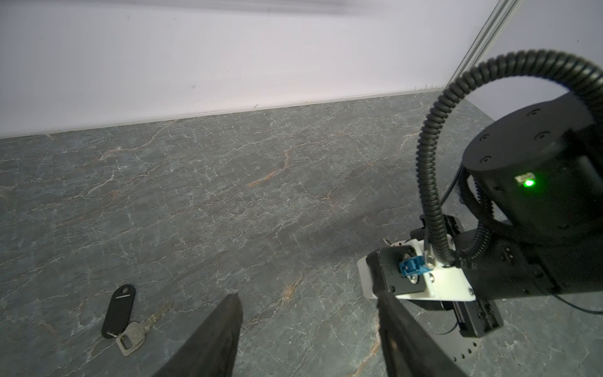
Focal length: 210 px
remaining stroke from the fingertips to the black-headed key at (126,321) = 7.9 centimeters
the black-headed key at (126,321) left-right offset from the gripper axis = left: 18.6 centimeters
